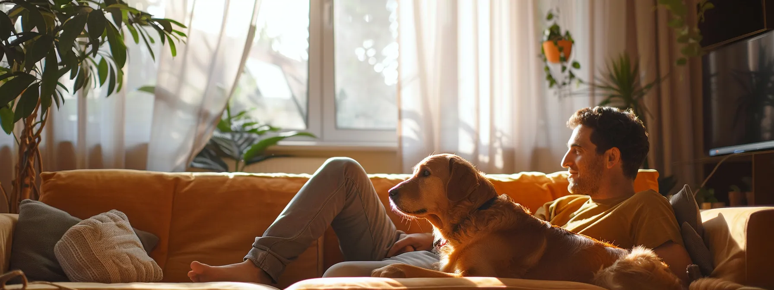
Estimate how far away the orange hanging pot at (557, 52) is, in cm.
330.3
